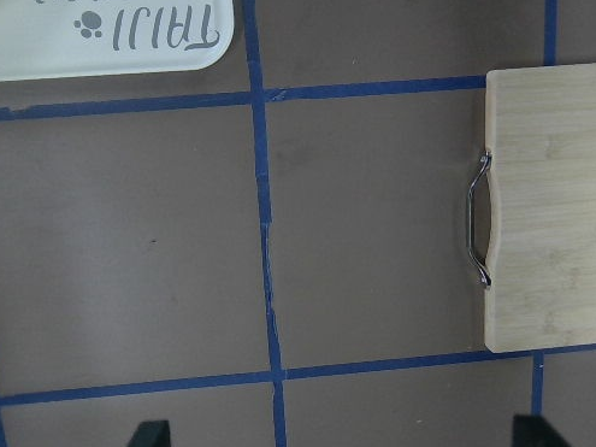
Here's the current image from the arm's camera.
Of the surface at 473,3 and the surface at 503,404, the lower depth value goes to the surface at 473,3.
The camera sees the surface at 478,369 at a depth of 50.2 cm.
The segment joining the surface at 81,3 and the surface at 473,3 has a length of 29.8 cm.
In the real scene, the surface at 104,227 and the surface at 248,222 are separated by 11.6 cm, point to point.
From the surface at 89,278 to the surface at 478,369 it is 34.6 cm.
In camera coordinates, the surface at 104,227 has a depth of 45.0 cm.
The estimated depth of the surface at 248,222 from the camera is 46.0 cm.
